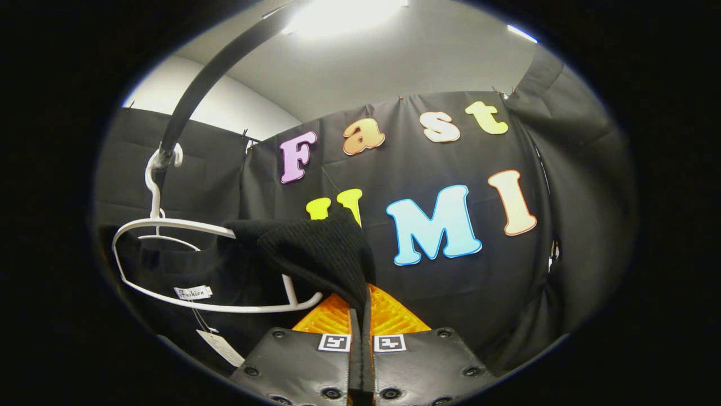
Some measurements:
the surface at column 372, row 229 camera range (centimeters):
74
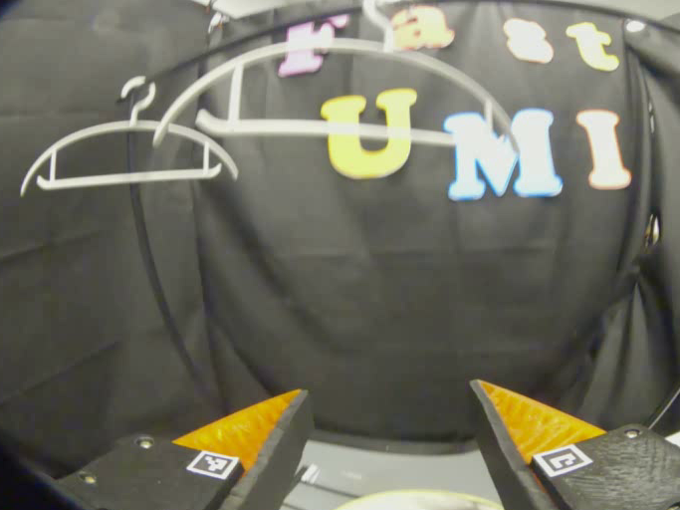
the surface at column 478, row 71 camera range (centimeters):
77
